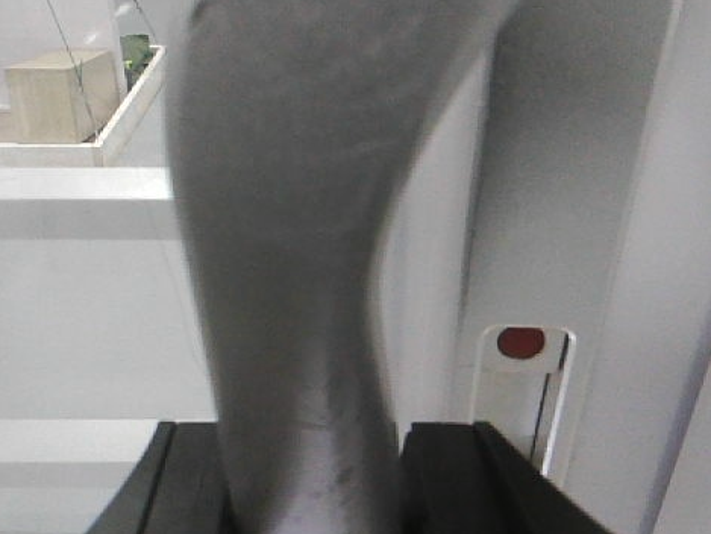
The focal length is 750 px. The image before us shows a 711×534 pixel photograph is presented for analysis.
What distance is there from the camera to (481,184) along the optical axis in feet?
0.593

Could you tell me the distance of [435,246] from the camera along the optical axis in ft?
0.619

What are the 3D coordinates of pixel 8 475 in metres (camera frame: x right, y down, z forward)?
(-0.105, 0.063, 0.226)

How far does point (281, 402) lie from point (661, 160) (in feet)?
0.509

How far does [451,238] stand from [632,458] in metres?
0.100

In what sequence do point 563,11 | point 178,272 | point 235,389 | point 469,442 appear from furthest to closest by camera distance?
1. point 178,272
2. point 563,11
3. point 469,442
4. point 235,389

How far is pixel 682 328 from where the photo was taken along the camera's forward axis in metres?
0.211

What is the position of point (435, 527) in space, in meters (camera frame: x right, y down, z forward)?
(0.009, 0.028, 0.081)

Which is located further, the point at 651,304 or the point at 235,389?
the point at 651,304

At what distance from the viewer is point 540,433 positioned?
0.699ft

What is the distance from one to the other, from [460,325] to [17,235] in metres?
0.117

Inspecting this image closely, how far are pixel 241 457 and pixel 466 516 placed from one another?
0.99 inches

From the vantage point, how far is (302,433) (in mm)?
76

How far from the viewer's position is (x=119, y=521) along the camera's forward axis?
0.268 ft

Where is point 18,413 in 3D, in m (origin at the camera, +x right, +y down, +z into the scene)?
(-0.099, 0.043, 0.219)

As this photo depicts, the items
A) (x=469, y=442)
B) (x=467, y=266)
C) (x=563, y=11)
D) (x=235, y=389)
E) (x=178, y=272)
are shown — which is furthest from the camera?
(x=178, y=272)

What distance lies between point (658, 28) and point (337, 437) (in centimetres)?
12.7

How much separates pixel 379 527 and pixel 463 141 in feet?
0.358

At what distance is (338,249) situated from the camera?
6.2 cm

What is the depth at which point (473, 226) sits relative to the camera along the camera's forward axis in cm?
18.6

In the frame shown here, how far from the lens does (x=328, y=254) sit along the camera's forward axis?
6.3cm

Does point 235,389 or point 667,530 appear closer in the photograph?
point 235,389
